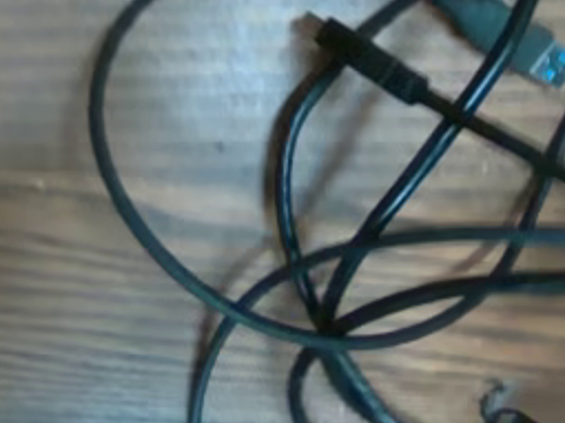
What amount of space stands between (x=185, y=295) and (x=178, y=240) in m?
0.017

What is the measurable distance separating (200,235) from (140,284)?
0.023 meters

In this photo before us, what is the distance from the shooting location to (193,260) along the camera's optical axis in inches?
8.57

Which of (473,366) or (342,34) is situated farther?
(473,366)

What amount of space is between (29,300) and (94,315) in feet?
0.064

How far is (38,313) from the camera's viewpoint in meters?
0.210

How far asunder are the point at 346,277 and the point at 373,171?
0.112 feet

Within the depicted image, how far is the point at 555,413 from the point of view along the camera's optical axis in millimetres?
249

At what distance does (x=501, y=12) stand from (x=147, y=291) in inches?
5.44

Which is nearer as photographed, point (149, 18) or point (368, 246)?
point (149, 18)

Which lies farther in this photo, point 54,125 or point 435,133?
point 435,133

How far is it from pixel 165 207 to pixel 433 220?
0.275ft

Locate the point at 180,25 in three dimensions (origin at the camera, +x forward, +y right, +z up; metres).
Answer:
(0.207, -0.030, 0.054)

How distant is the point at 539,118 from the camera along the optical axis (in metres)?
0.233

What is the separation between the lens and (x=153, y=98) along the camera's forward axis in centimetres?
20.8

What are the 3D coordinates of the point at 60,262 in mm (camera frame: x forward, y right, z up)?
(210, -66, -15)

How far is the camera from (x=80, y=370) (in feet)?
0.706

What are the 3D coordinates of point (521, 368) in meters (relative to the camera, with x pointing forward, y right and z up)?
(0.244, 0.078, -0.051)

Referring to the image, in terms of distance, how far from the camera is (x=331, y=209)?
0.224 metres

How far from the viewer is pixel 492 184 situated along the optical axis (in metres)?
0.233

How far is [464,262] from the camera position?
0.235 metres
